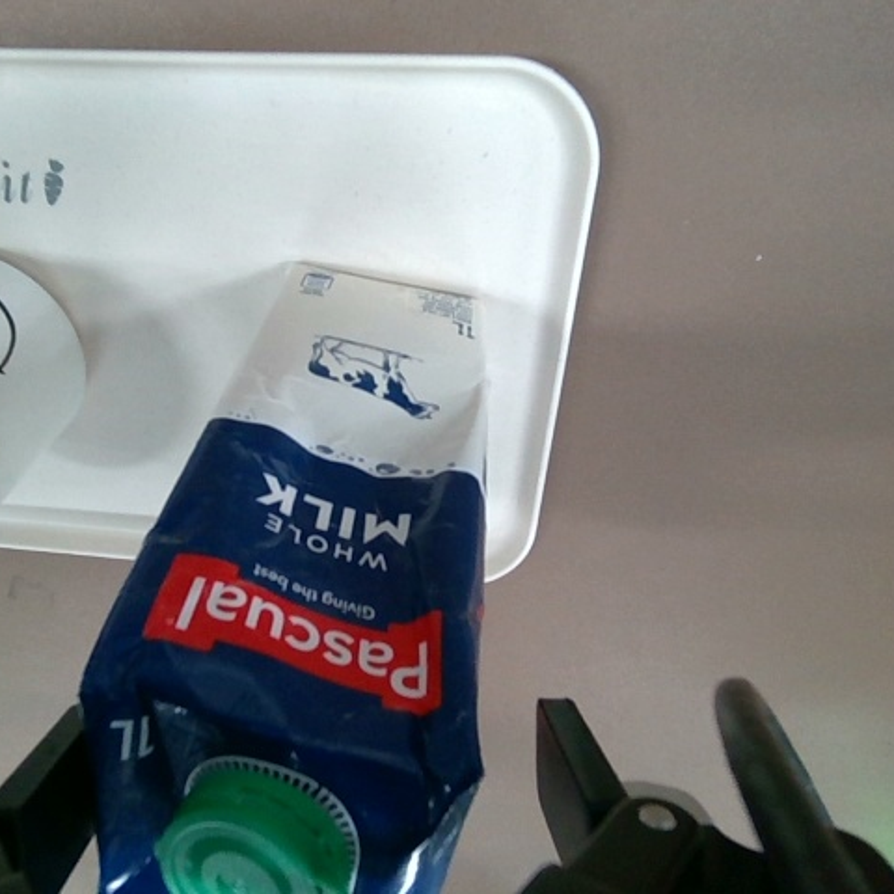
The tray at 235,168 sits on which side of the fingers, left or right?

left

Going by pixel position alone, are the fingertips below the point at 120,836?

no

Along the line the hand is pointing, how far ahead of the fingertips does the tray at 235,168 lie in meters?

around 0.107 metres

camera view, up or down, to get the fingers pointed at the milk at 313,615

up

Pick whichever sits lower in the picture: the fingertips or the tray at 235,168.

the fingertips

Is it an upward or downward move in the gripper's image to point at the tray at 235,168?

up

